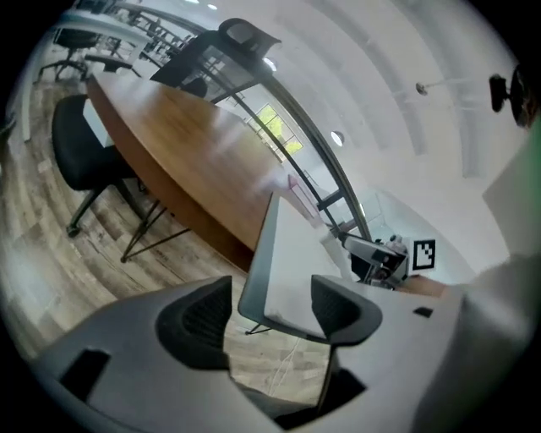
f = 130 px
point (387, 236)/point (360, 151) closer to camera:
point (387, 236)
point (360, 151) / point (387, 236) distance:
129.7 inches
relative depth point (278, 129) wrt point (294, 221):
193.6 inches
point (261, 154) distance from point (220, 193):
12.7 inches
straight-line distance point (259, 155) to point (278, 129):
238.6 inches
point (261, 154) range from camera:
15.2 inches
